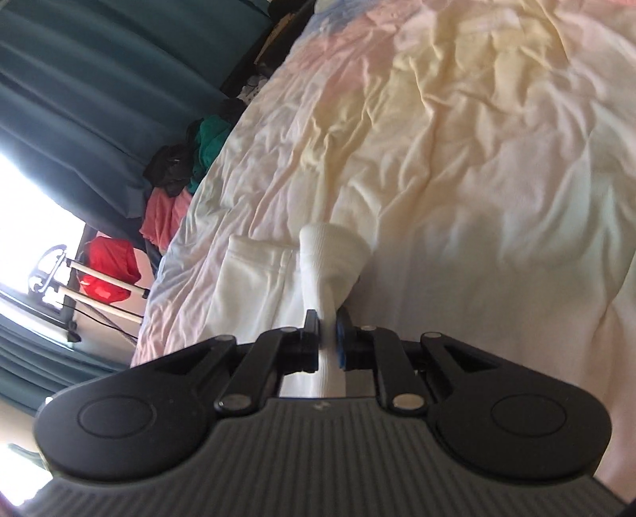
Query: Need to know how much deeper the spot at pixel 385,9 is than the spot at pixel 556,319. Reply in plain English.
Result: Roughly 10.4 inches farther from the camera.
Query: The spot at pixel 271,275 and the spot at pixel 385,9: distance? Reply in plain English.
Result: I'd say 18.7 inches.
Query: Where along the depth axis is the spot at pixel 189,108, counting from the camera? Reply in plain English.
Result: Somewhere near 51.4 inches.
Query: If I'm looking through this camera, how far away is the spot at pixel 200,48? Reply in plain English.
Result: Depth: 48.5 inches.
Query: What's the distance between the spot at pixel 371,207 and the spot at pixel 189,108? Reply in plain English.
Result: My estimate is 57.7 inches.
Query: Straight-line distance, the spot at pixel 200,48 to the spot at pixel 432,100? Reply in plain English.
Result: Best guess: 61.7 inches.
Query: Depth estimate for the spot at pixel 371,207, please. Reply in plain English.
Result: 9.5 inches from the camera.
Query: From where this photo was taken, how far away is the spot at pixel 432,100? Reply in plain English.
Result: Looks like 9.3 inches.
